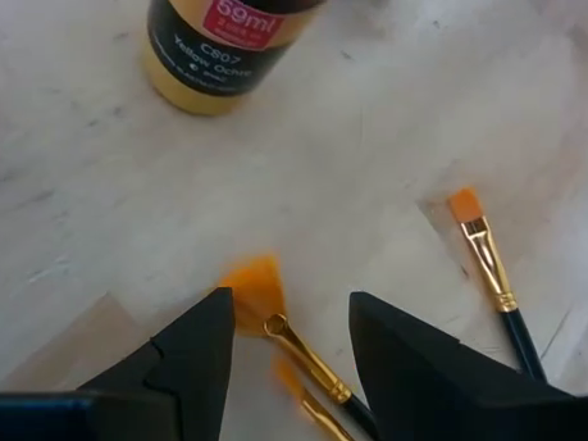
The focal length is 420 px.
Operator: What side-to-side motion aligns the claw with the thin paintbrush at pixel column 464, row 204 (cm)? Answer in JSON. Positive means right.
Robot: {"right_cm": 6.5}
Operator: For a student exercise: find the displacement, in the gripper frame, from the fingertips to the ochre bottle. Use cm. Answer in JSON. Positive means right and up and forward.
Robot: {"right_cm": -1.7, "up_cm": 6.4, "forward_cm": -0.6}
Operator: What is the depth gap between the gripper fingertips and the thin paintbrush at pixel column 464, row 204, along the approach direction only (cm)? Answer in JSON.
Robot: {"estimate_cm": 4.6}
